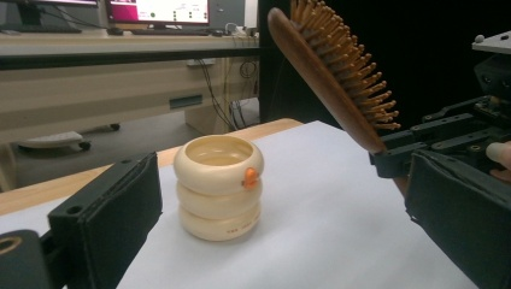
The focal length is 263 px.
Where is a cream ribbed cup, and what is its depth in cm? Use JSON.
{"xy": [218, 187], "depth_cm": 26.6}
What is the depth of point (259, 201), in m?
0.331
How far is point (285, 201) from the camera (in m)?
0.379
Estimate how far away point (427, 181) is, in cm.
8.0
